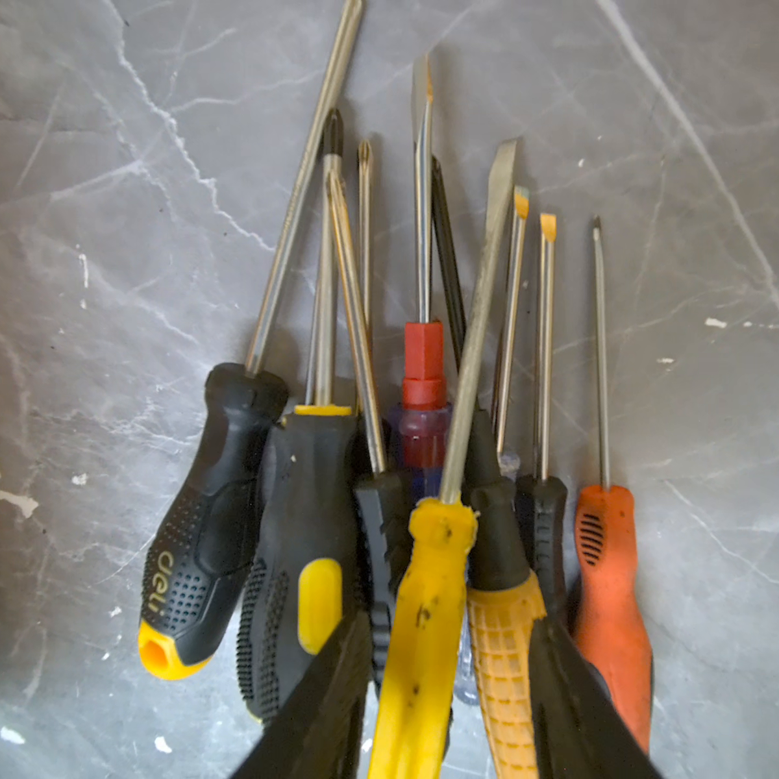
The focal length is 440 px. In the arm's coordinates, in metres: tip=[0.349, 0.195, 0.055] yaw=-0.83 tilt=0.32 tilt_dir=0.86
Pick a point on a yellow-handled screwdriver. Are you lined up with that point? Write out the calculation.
Yellow-handled screwdriver: at (428, 593)
Going straight down, the gripper lands at: (437, 640)
Gap right in the picture ~ -0.002 m
Gap up in the picture ~ 0.010 m
Picture right, in the arm's axes = (cos(yaw), sin(yaw)) = (cos(-0.83), sin(-0.83)) = (0.675, -0.738)
Picture up, in the arm's axes = (-sin(yaw), cos(yaw)) = (0.738, 0.675)
Move = gap right * picture right + gap up * picture up = -0.002 * (0.675, -0.738) + 0.010 * (0.738, 0.675) = (0.006, 0.008) m
Goal = tip + move = (0.349, 0.195) + (0.006, 0.008) = (0.355, 0.203) m
Length of the move = sqrt(0.006**2 + 0.008**2) = 0.010 m
Lined up (within 0.02 m)? 0.010 < 0.02, so yes
